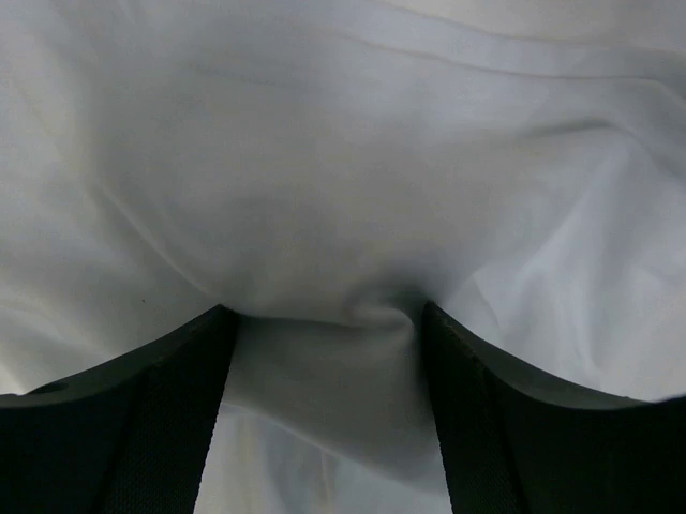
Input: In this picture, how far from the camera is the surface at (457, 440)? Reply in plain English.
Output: The distance from the camera to the surface at (457, 440) is 0.099 metres.
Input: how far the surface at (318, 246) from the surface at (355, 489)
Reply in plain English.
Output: The surface at (355, 489) lies at a distance from the surface at (318, 246) of about 0.096 metres.
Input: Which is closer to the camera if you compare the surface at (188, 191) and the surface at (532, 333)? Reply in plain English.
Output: Of the surface at (188, 191) and the surface at (532, 333), the one in front from the camera's view is the surface at (188, 191).
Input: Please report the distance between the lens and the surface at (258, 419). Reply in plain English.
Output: The distance between the camera and the surface at (258, 419) comes out to 0.151 metres.
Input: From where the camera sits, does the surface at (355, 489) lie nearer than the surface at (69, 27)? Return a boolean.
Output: false
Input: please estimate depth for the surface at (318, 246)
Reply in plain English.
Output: From the lens, the surface at (318, 246) is about 0.140 metres away.
